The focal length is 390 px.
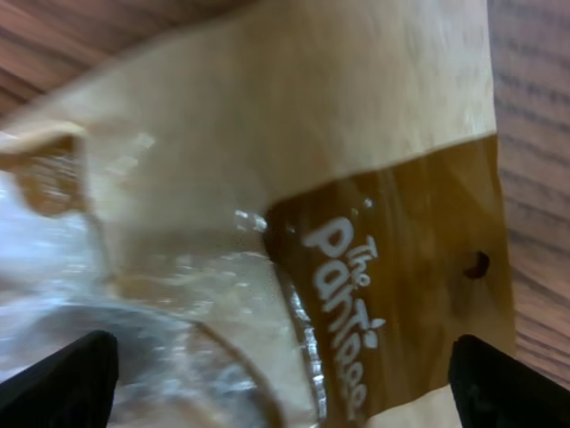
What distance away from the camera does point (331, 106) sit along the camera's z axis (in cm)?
9.4

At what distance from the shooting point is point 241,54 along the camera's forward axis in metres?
0.09

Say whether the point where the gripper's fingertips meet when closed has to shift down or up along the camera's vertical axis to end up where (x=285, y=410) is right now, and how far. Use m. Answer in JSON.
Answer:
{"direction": "down", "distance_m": 0.021}

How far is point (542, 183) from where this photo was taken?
0.329ft

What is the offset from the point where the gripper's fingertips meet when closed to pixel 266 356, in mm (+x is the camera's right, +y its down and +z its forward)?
(-5, 4, 11)

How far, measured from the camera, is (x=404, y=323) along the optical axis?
0.11 metres

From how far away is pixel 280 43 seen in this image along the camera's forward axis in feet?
0.30

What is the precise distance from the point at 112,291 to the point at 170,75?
0.06 metres

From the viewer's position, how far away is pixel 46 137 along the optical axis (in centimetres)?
9.6

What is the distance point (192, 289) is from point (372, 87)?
0.225 ft

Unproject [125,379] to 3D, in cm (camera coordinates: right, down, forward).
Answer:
(-4.4, 4.6, 10.6)

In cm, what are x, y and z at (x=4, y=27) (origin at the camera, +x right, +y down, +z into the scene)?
(-7.5, -4.9, 10.1)

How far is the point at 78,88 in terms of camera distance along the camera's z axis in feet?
0.33

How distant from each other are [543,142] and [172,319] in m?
0.11

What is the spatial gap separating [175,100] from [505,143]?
8.4 centimetres

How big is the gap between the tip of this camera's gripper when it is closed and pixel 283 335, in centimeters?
1.0

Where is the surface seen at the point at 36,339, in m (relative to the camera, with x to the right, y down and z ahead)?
(-0.068, 0.034, 0.105)

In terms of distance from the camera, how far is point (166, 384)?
106 millimetres

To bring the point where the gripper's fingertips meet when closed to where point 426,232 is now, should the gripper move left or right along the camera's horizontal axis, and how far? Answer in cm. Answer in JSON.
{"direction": "right", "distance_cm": 3.7}

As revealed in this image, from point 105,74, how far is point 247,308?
2.81 inches

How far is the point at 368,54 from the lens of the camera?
0.292 feet

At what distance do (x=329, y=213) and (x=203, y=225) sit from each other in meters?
0.03
